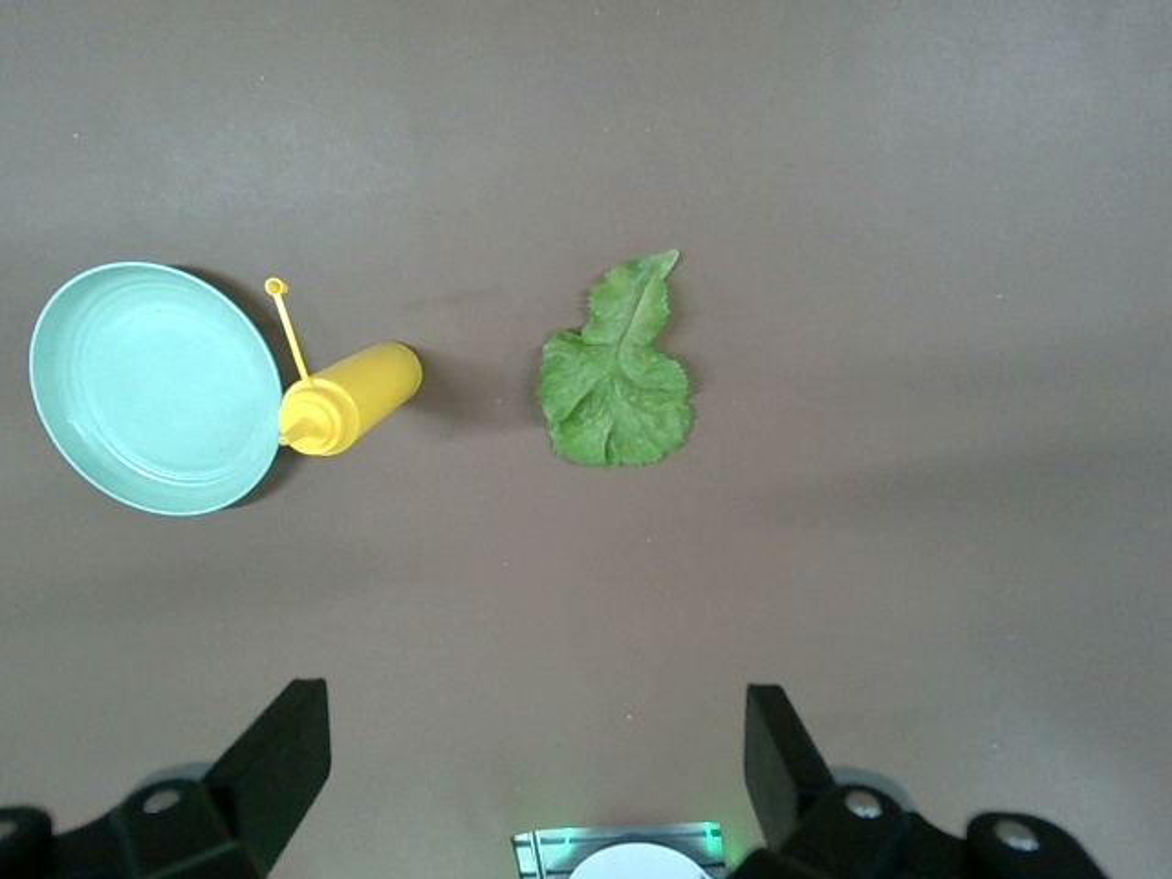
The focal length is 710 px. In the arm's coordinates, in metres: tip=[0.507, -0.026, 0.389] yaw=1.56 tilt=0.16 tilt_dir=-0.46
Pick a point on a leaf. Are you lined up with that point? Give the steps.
Leaf: at (612, 394)
Spot straight below the gripper: (605, 392)
Offset right in the image: about 0.005 m
Offset up in the image: about -0.002 m
Image right, in the arm's axes = (cos(yaw), sin(yaw)) = (cos(1.56), sin(1.56)) = (0.011, 1.000)
Image up, in the arm's axes = (-sin(yaw), cos(yaw)) = (-1.000, 0.011)
Move = offset right * image right + offset up * image up = 0.005 * (0.011, 1.000) + (-0.002) * (-1.000, 0.011) = (0.002, 0.005) m
Target = tip + move = (0.507, -0.026) + (0.002, 0.005) = (0.509, -0.021) m
Distance to move = sqrt(0.002^2 + 0.005^2) = 0.005 m
Lined up (within 0.02 m)? 0.005 < 0.02, so yes
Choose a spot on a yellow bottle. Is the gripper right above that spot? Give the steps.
Yellow bottle: at (336, 403)
Spot straight below the gripper: (605, 392)
Offset right in the image: about -0.150 m
Offset up in the image: about 0.019 m
Image right, in the arm's axes = (cos(yaw), sin(yaw)) = (cos(1.56), sin(1.56)) = (0.011, 1.000)
Image up, in the arm's axes = (-sin(yaw), cos(yaw)) = (-1.000, 0.011)
Move = offset right * image right + offset up * image up = -0.150 * (0.011, 1.000) + 0.019 * (-1.000, 0.011) = (-0.021, -0.150) m
Target = tip + move = (0.507, -0.026) + (-0.021, -0.150) = (0.486, -0.176) m
Distance to move = sqrt((-0.021)^2 + (-0.150)^2) = 0.151 m
Lined up (within 0.02 m)? 0.151 >= 0.02, so no
